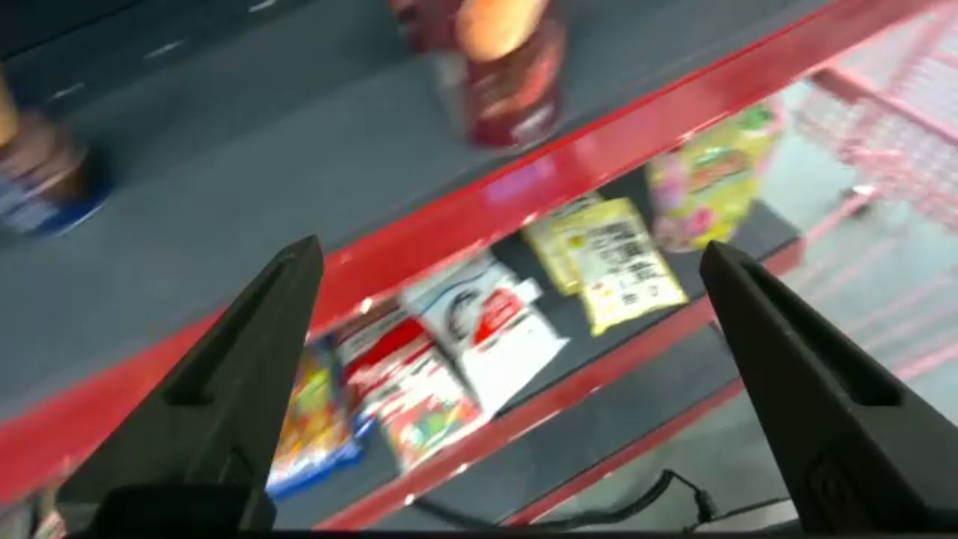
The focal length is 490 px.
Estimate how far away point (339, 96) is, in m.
0.367
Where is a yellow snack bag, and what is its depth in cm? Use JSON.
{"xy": [626, 277], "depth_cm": 68.4}
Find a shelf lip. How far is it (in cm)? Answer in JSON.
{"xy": [48, 439], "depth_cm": 27.4}
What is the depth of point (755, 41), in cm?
32.0
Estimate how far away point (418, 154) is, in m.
0.310
